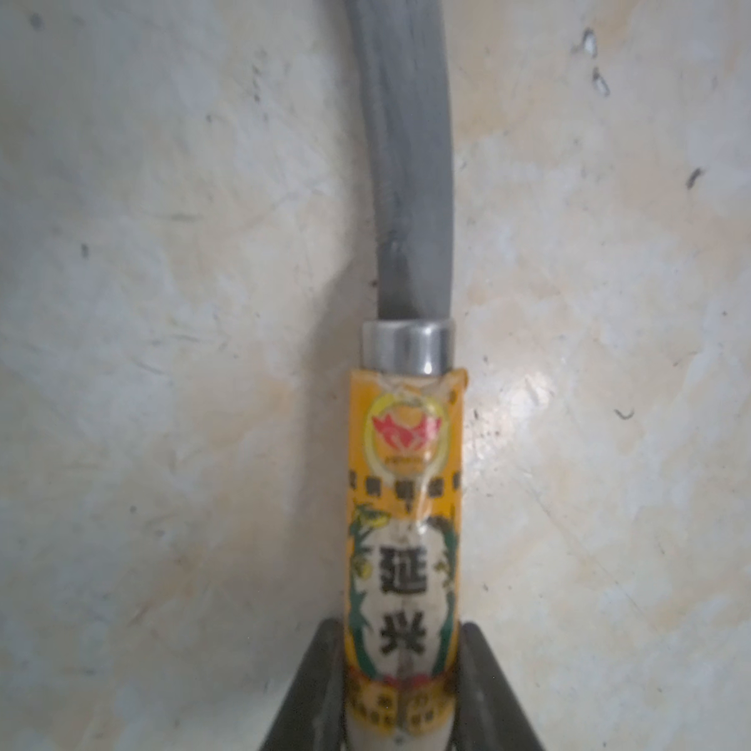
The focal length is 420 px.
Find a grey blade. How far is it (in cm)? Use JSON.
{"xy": [395, 27], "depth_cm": 6.9}
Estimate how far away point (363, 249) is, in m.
0.080
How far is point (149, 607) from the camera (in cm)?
8.3
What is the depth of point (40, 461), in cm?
7.4
